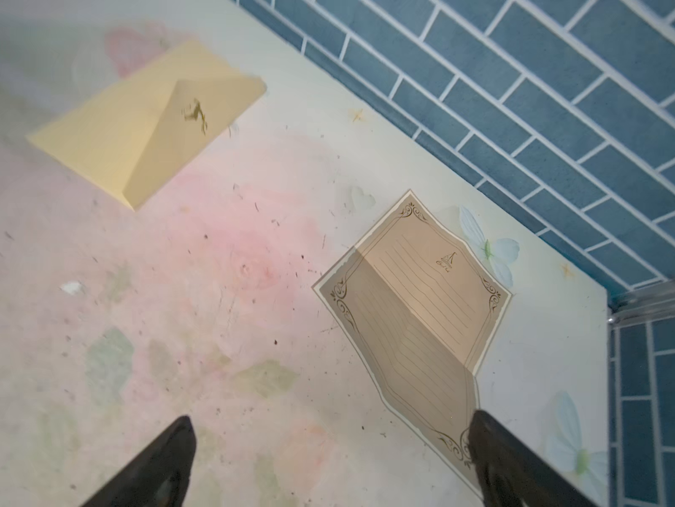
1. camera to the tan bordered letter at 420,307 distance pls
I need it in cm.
It's 32.4 cm away.
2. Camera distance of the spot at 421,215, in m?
The camera is 0.384 m from the spot at 421,215.
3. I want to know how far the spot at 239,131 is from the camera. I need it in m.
That's 0.338 m.
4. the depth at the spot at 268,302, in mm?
About 267 mm from the camera.
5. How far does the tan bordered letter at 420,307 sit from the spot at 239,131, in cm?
About 28.4 cm, straight-line.
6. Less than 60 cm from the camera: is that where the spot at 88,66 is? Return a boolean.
True
